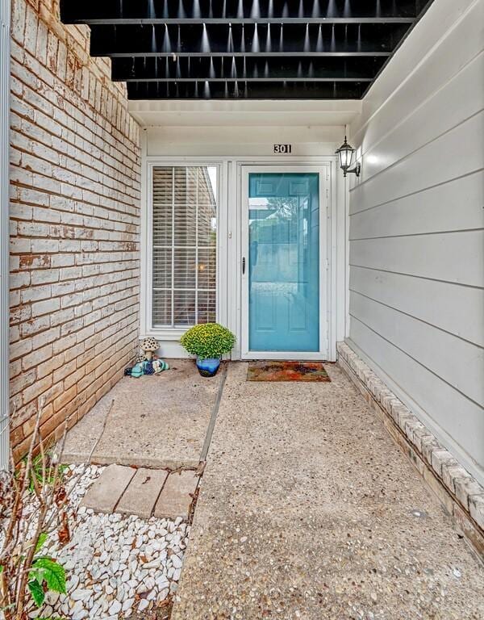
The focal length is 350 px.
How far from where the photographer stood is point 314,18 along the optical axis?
6.81ft

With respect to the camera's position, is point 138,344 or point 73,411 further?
point 138,344

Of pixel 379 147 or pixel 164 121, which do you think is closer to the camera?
pixel 379 147

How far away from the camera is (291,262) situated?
3869mm

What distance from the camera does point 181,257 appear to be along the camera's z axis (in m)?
3.90

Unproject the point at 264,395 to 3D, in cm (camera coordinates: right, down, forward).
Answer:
(20, 73, 295)

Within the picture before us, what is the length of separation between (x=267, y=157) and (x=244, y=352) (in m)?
2.16

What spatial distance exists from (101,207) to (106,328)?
1007mm

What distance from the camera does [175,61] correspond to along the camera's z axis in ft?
9.07

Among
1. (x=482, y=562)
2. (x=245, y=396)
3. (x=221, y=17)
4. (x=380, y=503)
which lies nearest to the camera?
(x=482, y=562)

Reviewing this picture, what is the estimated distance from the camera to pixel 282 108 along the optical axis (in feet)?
10.7

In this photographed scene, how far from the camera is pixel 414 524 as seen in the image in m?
1.52

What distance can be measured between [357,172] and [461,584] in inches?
125

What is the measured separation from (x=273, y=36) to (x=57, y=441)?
306cm

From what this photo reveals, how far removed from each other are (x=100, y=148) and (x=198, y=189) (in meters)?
1.26

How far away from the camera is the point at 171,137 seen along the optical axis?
3.79m

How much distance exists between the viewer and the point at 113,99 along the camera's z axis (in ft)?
9.67

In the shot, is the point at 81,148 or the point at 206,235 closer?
the point at 81,148

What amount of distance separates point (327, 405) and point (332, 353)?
1214 millimetres

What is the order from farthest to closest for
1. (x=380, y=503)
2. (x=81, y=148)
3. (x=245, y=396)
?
(x=245, y=396) > (x=81, y=148) > (x=380, y=503)

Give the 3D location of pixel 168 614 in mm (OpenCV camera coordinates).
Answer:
(-245, 1022, 1163)

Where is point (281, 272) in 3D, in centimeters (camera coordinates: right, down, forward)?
(45, -42, 388)

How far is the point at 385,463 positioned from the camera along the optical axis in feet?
6.42
